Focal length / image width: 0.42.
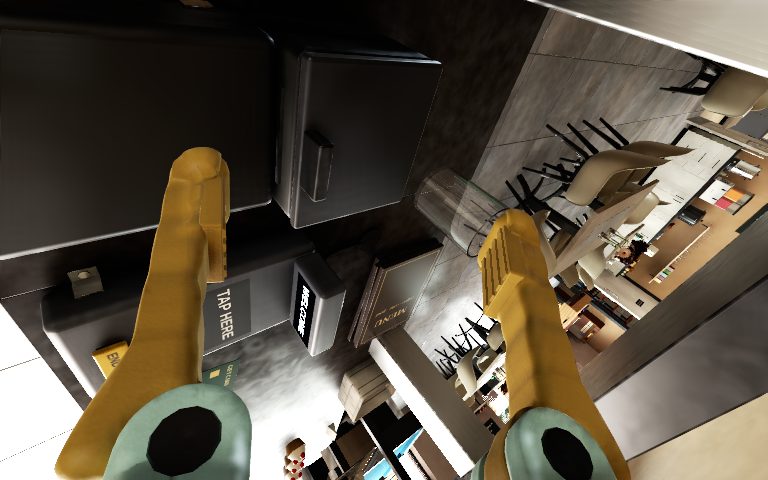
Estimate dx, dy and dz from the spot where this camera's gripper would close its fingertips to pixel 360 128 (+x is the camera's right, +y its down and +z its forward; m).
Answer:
(-0.009, -0.064, 0.094)

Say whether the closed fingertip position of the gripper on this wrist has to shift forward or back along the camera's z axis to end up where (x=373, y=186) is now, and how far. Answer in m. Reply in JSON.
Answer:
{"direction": "forward", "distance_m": 0.141}

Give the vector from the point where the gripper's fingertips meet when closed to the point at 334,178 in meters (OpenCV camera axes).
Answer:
(-0.029, -0.033, 0.109)

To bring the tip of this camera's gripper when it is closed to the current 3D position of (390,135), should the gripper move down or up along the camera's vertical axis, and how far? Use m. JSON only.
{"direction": "up", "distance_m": 0.066}

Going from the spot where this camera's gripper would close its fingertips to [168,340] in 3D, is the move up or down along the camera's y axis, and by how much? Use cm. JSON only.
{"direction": "down", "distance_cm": 3.0}

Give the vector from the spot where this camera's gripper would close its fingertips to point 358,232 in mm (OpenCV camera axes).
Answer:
(-28, 1, 329)

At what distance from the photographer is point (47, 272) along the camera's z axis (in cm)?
25.3

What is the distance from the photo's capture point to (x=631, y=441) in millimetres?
231

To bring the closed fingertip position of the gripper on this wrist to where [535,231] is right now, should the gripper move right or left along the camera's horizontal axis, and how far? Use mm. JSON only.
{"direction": "right", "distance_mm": 64}

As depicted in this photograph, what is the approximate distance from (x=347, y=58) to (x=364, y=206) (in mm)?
119

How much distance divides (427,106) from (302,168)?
4.25 inches

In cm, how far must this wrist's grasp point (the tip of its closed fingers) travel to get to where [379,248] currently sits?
39.0

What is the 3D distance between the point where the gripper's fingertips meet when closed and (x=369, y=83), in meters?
0.11

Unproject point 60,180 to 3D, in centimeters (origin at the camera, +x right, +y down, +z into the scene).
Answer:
(-16.3, -3.0, 17.2)

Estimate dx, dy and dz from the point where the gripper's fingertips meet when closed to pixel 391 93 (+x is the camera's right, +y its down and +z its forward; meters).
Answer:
(0.011, -0.086, 0.091)

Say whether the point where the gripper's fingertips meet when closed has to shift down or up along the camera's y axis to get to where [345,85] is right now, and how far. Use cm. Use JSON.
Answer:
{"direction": "up", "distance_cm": 8.0}

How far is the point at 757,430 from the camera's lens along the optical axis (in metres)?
3.81

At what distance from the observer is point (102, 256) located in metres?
0.27

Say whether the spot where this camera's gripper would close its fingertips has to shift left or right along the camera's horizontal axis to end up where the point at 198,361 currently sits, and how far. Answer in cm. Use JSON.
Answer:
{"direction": "left", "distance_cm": 2.9}

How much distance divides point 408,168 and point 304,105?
0.382ft
